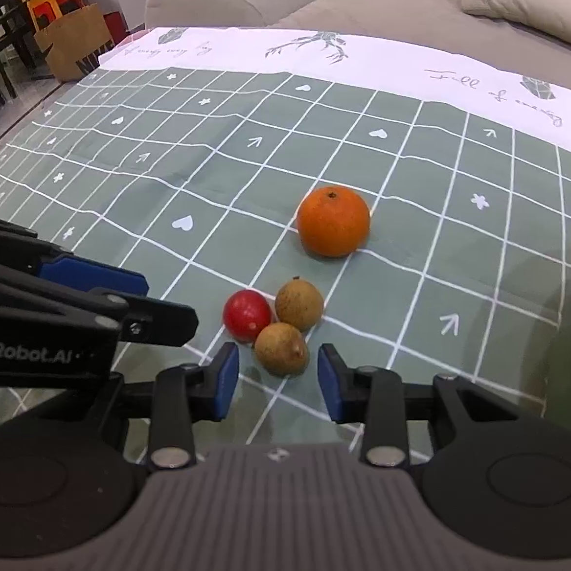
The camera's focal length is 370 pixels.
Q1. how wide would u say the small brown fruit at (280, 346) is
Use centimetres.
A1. 2.9 cm

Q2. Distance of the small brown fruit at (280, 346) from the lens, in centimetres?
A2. 17.6 cm

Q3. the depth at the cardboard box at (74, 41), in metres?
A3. 1.360 m

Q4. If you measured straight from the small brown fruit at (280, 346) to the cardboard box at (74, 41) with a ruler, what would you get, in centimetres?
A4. 193.8 cm

